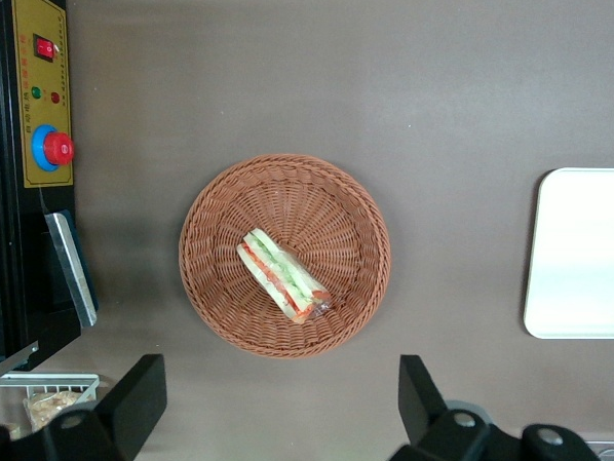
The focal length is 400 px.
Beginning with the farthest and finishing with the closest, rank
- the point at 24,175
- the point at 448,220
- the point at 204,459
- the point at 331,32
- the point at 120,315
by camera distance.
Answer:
the point at 204,459 → the point at 120,315 → the point at 448,220 → the point at 331,32 → the point at 24,175

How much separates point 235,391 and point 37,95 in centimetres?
50.5

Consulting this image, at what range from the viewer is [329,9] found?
54.2 cm

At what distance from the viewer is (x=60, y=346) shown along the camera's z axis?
56.4 centimetres

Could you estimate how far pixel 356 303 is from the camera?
0.58 m

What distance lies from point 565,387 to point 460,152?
427mm

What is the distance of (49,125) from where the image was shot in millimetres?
514

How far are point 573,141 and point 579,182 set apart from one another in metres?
0.06

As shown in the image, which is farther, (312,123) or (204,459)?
(204,459)

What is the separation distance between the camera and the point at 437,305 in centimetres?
61.8

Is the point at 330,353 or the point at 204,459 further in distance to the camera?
the point at 204,459

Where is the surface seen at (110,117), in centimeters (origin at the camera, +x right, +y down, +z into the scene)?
(-28.2, -16.2, 57.5)

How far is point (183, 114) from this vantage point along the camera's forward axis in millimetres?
572

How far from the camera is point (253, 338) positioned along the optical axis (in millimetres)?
589

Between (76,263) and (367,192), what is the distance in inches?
15.21

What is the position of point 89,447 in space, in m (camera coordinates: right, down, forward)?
(-0.051, 0.051, 0.093)

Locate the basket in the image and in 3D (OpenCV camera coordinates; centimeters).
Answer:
[338,223], at (4.6, -1.0, 58.3)

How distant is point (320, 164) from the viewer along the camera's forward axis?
0.53 m
